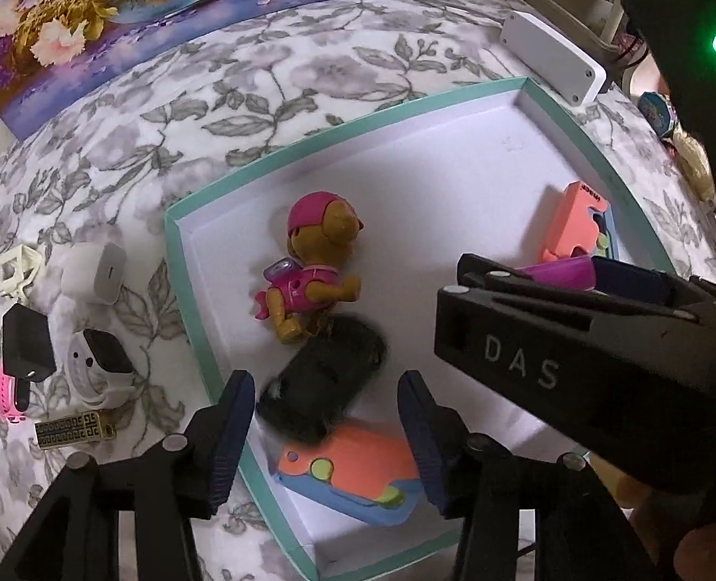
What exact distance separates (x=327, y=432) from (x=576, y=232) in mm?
179

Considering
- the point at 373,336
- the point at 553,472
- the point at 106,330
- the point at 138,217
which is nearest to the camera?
the point at 553,472

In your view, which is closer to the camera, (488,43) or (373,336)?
(373,336)

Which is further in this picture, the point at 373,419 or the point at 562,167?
the point at 562,167

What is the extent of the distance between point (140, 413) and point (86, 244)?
0.122 m

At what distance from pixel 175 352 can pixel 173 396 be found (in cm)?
2.7

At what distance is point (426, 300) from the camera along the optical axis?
18.4 centimetres

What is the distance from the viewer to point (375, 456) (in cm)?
14.0

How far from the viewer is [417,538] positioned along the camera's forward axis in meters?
0.144

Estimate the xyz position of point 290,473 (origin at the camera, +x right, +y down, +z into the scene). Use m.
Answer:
(-0.030, 0.086, 0.140)

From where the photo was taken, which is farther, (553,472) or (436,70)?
(436,70)

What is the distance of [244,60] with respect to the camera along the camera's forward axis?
258 mm

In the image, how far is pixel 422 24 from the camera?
27.4 centimetres

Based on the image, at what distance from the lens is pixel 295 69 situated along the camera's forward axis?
9.82 inches

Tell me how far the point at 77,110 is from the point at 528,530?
58.8 centimetres

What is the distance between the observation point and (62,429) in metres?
0.148

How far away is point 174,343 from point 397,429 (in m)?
0.139

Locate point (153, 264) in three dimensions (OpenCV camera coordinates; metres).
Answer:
(-0.137, -0.018, 0.197)

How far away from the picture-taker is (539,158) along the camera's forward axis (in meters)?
0.214

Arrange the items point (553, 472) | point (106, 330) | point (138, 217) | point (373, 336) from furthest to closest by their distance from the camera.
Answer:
point (138, 217) → point (106, 330) → point (373, 336) → point (553, 472)

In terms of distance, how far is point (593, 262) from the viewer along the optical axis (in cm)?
15.1

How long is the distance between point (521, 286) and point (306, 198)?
11.4cm

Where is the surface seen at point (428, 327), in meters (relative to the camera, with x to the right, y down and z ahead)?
(0.038, 0.020, 0.179)
